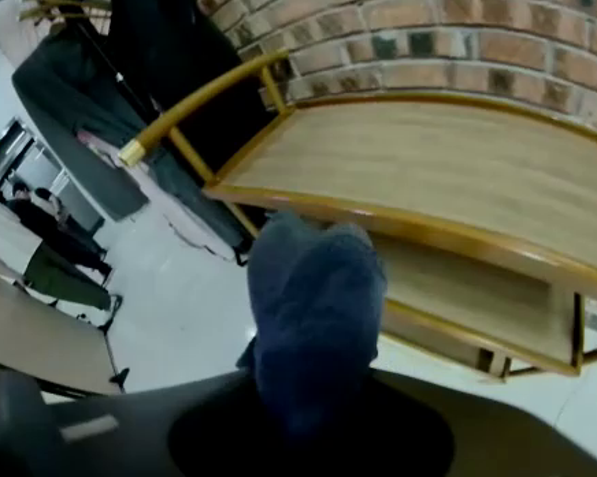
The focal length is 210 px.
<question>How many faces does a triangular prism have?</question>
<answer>A triangular prism has five faces.</answer>
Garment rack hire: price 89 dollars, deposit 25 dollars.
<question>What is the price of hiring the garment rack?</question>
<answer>89 dollars</answer>
<question>In this picture, how far from the camera is the spot at (326,319) (cm)? Just the number.</question>
<answer>6.7</answer>
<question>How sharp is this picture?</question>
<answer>Rather soft and slightly blurry</answer>
<question>I'm checking: the spot at (479,185) further than 33 cm from the camera? (Y/N)</question>
<answer>N</answer>
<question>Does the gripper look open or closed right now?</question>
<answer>Closed, apparently on blue fabric</answer>
<question>I need to know which of the shelf seen at (462,182) and the cloth seen at (314,315) is farther from the camera.</question>
<answer>shelf</answer>
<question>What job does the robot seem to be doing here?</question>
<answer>It seems to be moving a piece of blue fabric near a rack with wooden shelves.</answer>
